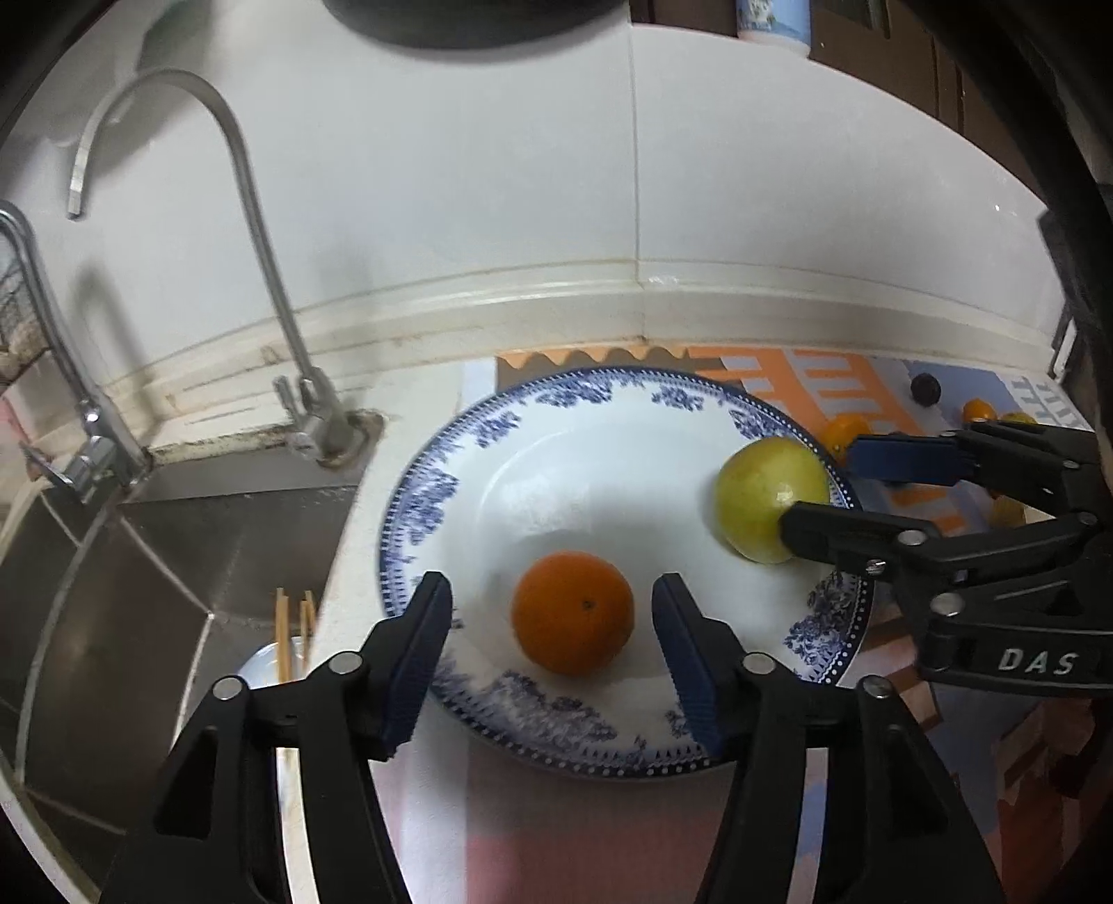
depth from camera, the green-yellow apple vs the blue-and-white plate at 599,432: closer
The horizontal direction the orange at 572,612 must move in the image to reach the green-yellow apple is right.
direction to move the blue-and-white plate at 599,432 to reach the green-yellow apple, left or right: right
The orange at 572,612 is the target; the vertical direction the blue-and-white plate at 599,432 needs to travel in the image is down.
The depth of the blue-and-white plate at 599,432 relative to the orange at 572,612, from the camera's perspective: farther.
